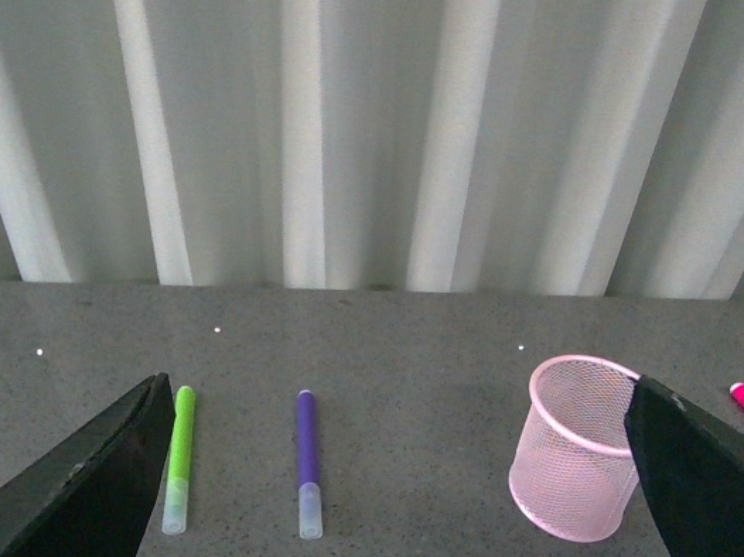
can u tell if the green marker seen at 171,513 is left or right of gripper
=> left
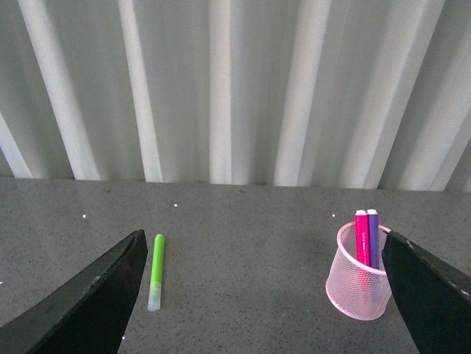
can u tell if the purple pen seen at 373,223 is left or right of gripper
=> right
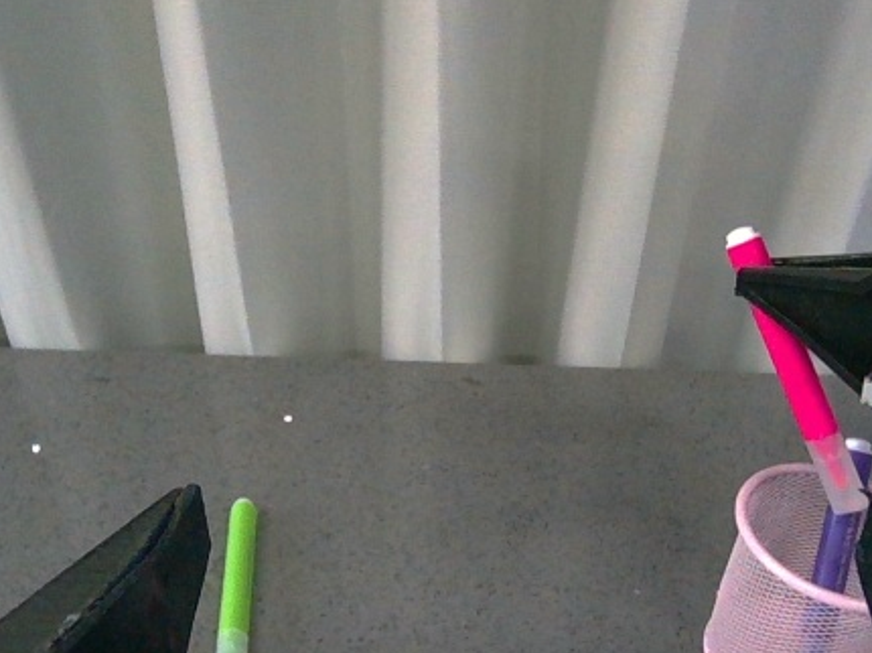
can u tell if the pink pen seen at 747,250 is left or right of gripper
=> right
